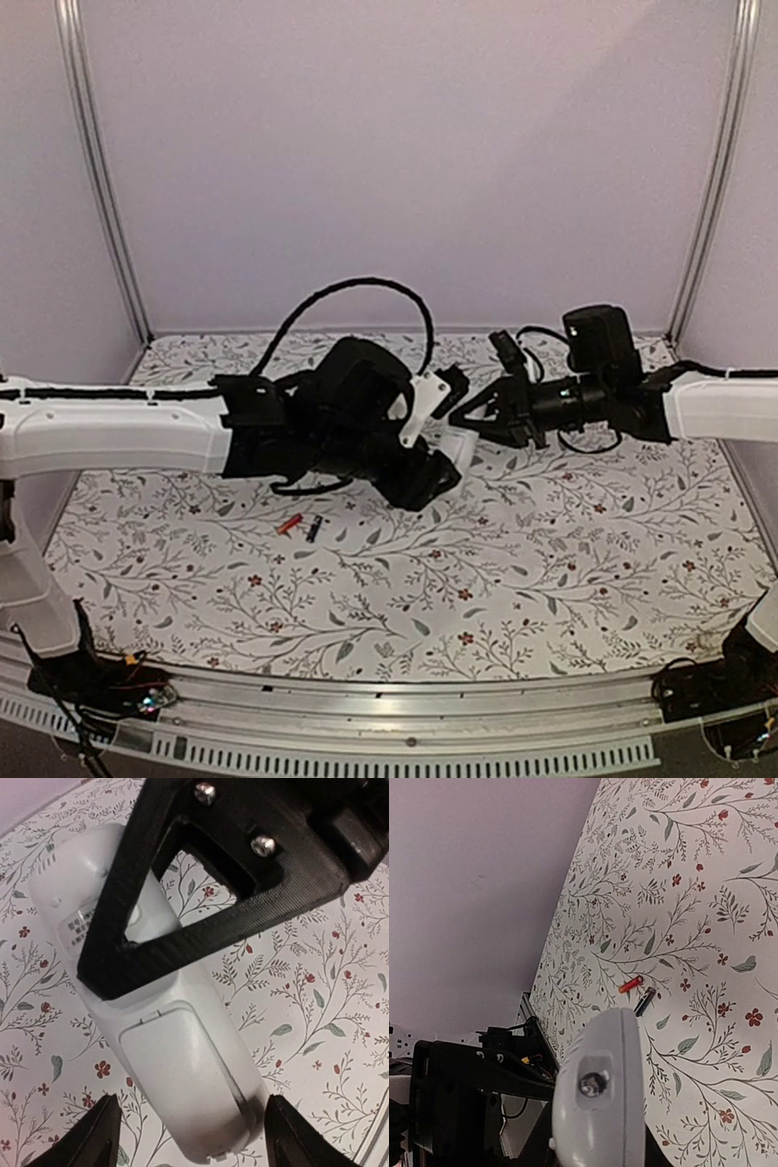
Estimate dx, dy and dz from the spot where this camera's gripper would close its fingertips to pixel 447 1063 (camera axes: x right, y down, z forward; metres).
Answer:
(-0.079, -0.001, 0.043)

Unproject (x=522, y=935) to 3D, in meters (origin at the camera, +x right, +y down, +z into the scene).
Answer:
(-0.166, -0.100, 0.736)

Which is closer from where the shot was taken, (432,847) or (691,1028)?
(691,1028)

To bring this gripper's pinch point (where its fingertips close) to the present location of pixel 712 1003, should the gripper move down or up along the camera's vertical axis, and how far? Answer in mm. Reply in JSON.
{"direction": "up", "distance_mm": 21}

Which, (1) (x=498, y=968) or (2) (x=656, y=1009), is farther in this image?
(1) (x=498, y=968)

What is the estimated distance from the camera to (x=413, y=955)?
0.637 metres

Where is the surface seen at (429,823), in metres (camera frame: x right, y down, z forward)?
(-0.371, -0.357, 0.530)

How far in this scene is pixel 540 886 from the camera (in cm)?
70.2

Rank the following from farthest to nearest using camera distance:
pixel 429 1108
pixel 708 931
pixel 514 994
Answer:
pixel 514 994 > pixel 708 931 > pixel 429 1108

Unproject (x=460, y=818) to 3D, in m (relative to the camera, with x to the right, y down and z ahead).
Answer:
(-0.301, -0.373, 0.554)

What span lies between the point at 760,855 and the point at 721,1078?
223 mm

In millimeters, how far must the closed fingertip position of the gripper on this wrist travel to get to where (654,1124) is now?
247

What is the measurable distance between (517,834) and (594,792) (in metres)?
0.252

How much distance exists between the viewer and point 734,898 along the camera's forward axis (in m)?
0.246

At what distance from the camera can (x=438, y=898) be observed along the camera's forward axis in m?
0.611

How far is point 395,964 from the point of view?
62.4 centimetres

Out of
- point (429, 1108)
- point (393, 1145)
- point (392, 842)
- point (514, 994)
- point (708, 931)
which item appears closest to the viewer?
point (393, 1145)

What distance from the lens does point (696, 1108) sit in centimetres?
24.4

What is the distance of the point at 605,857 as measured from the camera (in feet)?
1.647

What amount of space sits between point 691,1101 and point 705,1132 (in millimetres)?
38

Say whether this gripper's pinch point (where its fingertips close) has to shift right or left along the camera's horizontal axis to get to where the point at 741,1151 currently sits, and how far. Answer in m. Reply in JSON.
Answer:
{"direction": "right", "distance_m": 0.141}

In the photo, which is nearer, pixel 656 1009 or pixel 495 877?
pixel 656 1009

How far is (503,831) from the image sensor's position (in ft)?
2.001

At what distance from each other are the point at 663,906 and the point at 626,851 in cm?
15.9

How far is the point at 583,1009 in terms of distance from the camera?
480mm

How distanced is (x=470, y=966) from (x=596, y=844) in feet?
1.487

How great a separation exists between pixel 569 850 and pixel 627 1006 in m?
0.496
